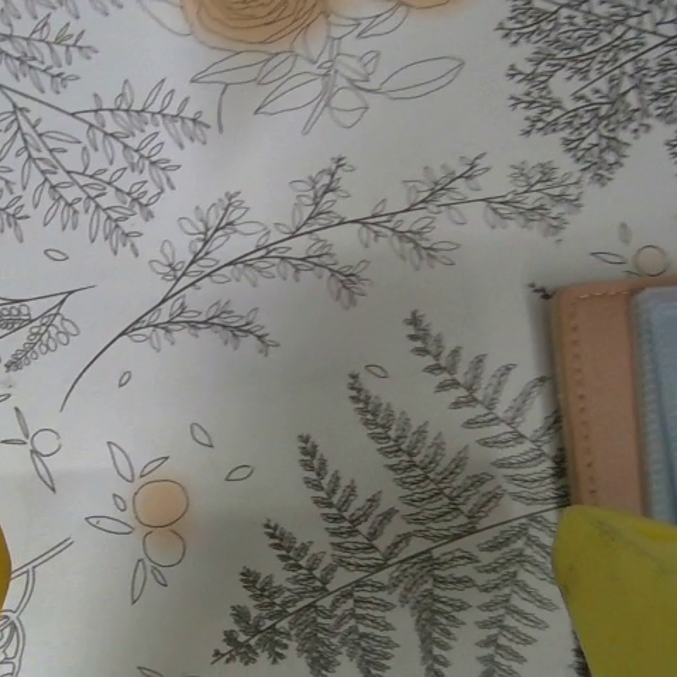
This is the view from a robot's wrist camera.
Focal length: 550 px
1. Determine if the end effector, advanced 0.083m along its pointing direction, would still be short of the tan card holder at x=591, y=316. Write 1 for yes and 0 for no.
0
2. Q: lateral offset of the tan card holder from the end effector's fingertips. (Unit: m)
right by 0.072
